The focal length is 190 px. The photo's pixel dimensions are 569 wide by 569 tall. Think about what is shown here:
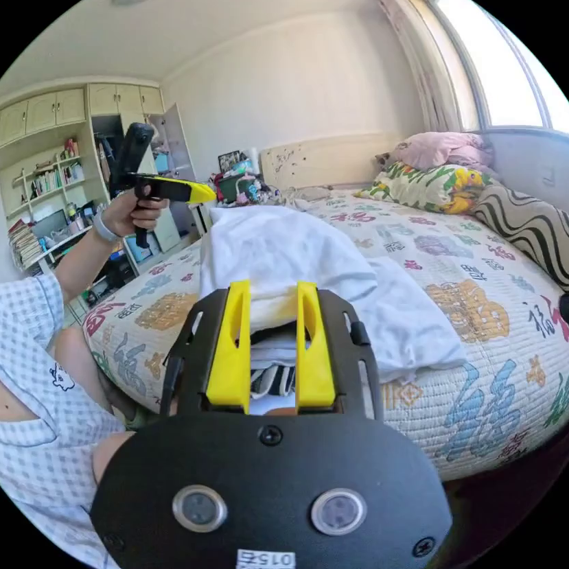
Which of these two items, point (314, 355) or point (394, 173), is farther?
point (394, 173)

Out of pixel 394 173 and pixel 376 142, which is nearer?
pixel 394 173

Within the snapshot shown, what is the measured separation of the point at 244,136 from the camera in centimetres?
221.4

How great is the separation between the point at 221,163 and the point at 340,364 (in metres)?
3.213

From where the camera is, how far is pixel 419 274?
419 mm

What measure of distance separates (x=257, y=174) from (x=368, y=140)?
1502mm

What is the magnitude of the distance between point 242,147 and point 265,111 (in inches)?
24.02

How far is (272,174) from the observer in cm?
236.2

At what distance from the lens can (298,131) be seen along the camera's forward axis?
6.642 ft

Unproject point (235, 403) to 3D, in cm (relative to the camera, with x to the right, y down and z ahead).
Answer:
(-1.6, 4.1, 5.7)

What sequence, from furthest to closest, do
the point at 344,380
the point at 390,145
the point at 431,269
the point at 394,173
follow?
the point at 390,145, the point at 394,173, the point at 431,269, the point at 344,380

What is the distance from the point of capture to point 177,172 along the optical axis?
2717 millimetres

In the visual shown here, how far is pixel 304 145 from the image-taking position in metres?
2.090

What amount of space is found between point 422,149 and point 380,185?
1.567 ft

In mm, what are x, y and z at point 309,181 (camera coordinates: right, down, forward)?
(339, -1323, 2277)

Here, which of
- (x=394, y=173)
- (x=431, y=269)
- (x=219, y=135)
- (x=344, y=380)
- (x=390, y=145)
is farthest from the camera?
(x=219, y=135)

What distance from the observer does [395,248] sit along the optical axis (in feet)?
1.851

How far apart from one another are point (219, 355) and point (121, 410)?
3.507 ft

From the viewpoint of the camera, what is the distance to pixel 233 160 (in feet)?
7.907

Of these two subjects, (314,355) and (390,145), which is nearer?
(314,355)

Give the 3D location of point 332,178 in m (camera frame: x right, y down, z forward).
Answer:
(0.619, -1.335, 2.185)

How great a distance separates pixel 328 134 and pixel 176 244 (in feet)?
9.256

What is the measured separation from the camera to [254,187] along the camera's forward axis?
7.281 ft
